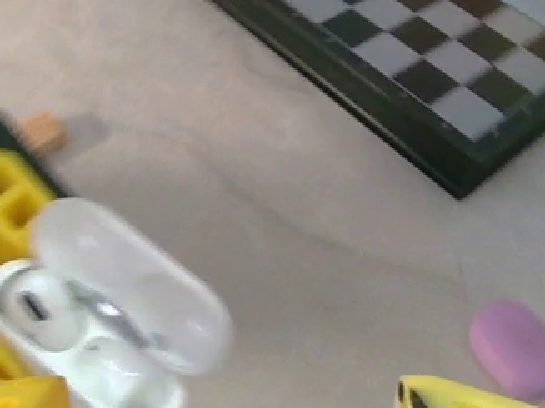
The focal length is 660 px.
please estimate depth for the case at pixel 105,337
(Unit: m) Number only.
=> 0.167
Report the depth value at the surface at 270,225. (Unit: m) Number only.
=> 0.462
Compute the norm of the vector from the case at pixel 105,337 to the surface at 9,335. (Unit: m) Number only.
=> 0.024
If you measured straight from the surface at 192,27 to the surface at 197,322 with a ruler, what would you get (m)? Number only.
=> 0.462
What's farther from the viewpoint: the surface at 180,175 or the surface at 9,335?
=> surface at 180,175
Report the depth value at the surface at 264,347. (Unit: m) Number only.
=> 0.406
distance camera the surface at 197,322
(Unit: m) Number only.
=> 0.164
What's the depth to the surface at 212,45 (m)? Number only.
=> 0.571
